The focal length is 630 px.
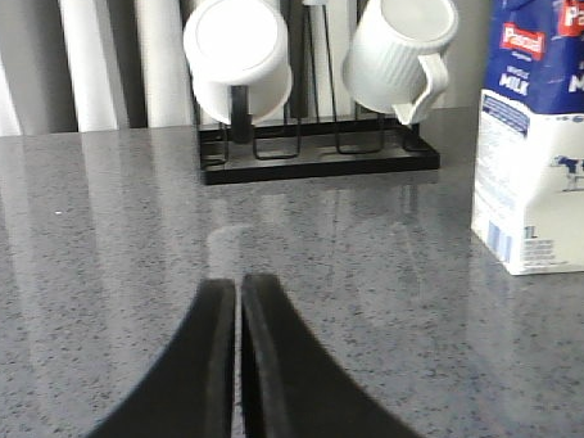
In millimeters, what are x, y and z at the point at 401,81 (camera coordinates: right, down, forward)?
(94, -118, 538)

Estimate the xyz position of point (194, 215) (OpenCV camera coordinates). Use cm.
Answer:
(-8.1, -0.3, 52.0)

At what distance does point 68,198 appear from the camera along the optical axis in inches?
21.98

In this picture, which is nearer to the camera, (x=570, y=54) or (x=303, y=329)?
(x=303, y=329)

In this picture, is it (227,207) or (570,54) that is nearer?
(570,54)

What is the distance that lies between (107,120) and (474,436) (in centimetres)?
57.8

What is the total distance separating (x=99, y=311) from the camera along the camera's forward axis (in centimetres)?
39.8

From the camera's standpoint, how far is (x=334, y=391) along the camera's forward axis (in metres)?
0.078

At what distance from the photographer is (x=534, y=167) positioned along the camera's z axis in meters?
0.397

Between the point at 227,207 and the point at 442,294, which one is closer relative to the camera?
the point at 442,294

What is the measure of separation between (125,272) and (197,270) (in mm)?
50

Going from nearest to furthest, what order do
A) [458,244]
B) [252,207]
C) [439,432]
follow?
[439,432] < [458,244] < [252,207]

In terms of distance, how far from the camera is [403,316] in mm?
390

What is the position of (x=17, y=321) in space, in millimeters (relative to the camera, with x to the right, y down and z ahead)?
(-170, 63, 389)

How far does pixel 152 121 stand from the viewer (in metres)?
0.760

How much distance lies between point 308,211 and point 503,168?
16.1 centimetres

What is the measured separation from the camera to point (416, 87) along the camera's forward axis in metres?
0.543

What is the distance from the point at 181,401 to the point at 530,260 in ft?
1.269

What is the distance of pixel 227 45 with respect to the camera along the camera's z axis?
50.4 cm

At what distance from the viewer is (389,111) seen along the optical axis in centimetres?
57.9

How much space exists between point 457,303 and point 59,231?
1.002 ft

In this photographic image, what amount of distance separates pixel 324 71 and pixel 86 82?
283 millimetres

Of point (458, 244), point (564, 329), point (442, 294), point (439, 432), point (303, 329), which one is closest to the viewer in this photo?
point (303, 329)
